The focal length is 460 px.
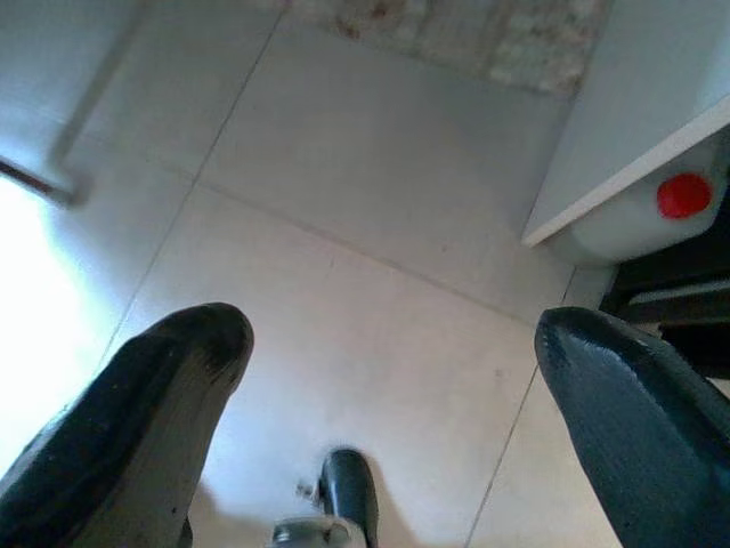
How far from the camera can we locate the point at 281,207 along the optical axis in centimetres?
69.7

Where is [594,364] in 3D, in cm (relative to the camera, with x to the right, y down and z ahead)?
(3.9, 1.6, 7.9)

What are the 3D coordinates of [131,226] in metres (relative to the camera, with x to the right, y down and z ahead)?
(-0.360, -0.068, 0.704)

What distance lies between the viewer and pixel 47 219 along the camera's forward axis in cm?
71.4

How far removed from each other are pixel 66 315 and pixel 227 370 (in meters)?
0.74

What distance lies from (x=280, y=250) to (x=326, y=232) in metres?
0.07

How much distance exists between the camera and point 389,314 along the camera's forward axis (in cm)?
66.9

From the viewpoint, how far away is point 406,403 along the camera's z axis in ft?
2.14

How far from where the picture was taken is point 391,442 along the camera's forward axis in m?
0.65

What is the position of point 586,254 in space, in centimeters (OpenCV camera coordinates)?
(28.9, -2.2, 59.9)

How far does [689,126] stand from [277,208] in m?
0.52

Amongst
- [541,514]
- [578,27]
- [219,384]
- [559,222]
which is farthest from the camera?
[578,27]

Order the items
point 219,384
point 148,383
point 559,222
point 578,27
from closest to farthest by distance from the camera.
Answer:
point 148,383
point 219,384
point 559,222
point 578,27

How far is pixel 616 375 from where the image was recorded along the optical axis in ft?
0.24

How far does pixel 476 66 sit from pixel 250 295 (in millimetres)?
495

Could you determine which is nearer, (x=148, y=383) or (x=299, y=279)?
(x=148, y=383)

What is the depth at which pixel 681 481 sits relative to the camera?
0.200 feet

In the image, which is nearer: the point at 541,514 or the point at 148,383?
the point at 148,383

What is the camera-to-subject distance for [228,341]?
0.09 meters

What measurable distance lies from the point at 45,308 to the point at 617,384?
822 millimetres

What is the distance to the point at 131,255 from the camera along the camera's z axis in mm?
699

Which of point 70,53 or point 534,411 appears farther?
point 70,53

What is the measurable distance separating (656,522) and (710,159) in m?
0.50
